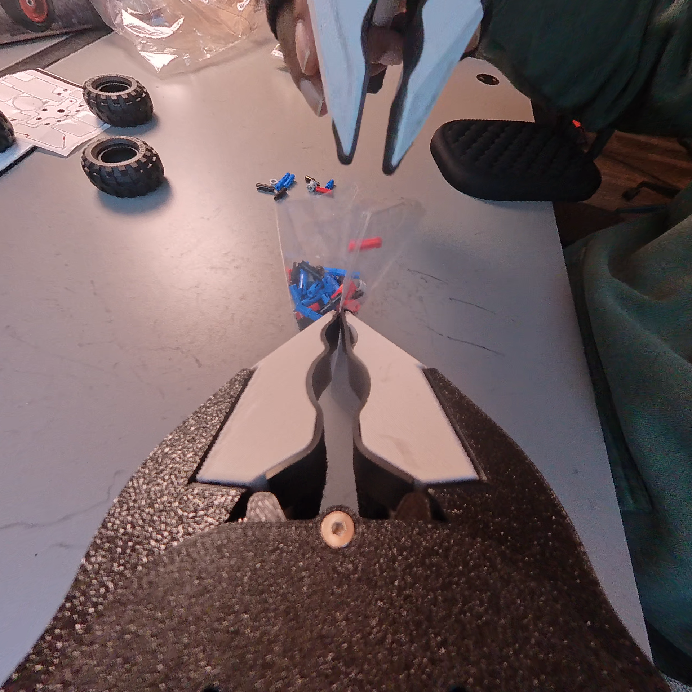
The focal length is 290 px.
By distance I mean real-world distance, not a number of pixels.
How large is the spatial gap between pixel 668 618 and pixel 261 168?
0.447m

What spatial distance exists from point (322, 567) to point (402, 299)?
19.9 cm

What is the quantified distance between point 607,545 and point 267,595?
0.205 metres

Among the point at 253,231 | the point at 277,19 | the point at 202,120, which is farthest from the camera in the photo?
the point at 202,120

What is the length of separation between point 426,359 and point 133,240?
0.787 feet

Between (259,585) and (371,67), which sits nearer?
(259,585)

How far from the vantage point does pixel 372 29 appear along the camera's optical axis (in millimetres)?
150

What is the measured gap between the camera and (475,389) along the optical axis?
0.641ft

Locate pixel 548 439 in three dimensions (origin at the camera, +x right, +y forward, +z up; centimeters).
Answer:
(12.9, 18.4, -6.0)

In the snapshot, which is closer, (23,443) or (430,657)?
(430,657)

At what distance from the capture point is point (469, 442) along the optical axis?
0.073 m

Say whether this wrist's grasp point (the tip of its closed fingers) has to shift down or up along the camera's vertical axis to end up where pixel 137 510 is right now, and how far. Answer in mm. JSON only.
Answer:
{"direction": "down", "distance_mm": 47}

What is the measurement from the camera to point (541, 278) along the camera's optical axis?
0.254 m

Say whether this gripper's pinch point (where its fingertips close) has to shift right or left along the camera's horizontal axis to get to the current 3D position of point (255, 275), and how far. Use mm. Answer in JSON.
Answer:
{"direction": "left", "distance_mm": 69}

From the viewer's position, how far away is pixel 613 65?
0.256 m

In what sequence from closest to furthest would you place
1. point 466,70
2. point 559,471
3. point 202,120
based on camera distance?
point 559,471, point 202,120, point 466,70

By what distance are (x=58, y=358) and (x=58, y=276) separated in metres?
0.068

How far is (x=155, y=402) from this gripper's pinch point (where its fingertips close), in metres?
0.122

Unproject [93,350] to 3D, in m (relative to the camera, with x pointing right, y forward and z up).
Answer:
(-0.156, 0.180, -0.003)

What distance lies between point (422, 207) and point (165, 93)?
32.1 centimetres

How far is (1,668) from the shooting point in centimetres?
11.4

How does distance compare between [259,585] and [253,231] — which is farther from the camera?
[253,231]

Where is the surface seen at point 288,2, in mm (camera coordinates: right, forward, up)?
(-24, 123, 146)

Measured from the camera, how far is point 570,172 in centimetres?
30.7

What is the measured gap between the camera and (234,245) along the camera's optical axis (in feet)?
0.765

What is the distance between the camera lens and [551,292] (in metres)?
0.247

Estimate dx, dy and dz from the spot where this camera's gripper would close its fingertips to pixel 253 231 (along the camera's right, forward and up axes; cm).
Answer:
(-7.8, 9.1, 8.1)
